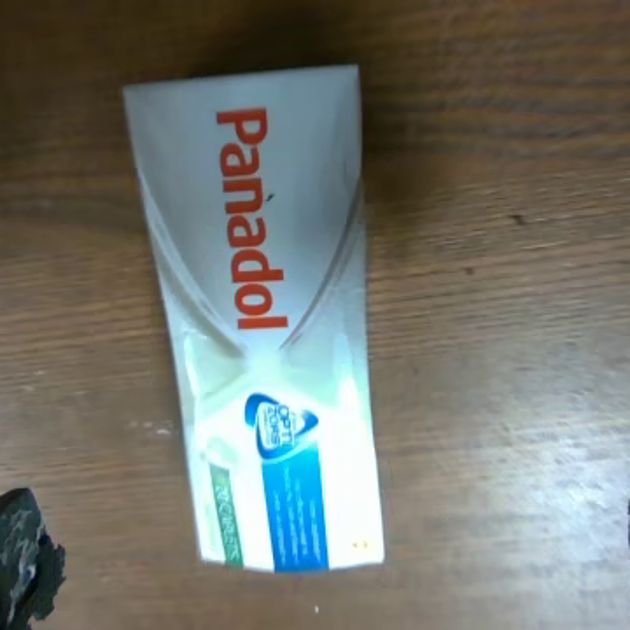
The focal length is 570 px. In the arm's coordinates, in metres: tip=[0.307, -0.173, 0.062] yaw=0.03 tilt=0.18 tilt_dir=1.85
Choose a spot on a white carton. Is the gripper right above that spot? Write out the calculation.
White carton: at (245, 140)
Where the gripper would land: (321, 418)
Gap right in the picture ≈ -0.016 m
Gap up in the picture ≈ 0.063 m
Picture right, in the arm's axes = (cos(yaw), sin(yaw)) = (cos(0.03), sin(0.03)) = (1.000, 0.030)
Picture up, in the arm's axes = (-sin(yaw), cos(yaw)) = (-0.030, 1.000)
Move = gap right × picture right + gap up × picture up = -0.016 × (1.000, 0.030) + 0.063 × (-0.030, 1.000) = (-0.018, 0.063) m
Goal = tip + move = (0.307, -0.173) + (-0.018, 0.063) = (0.289, -0.110) m
Distance to move = √((-0.018)² + 0.063²) = 0.066 m
Lined up (within 0.02 m)? 0.066 ≥ 0.02, so no
